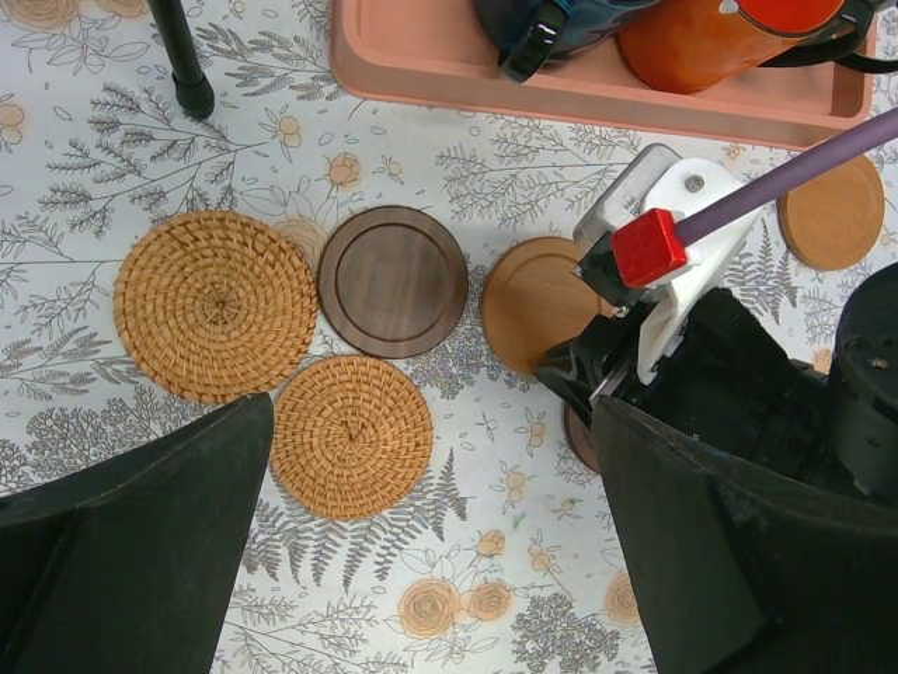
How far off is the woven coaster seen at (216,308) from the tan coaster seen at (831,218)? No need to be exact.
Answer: Around 42cm.
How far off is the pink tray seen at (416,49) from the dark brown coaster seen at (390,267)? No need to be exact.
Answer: Around 12cm.
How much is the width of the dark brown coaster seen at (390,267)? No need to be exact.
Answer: Around 9cm.
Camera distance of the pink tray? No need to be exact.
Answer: Around 31cm.
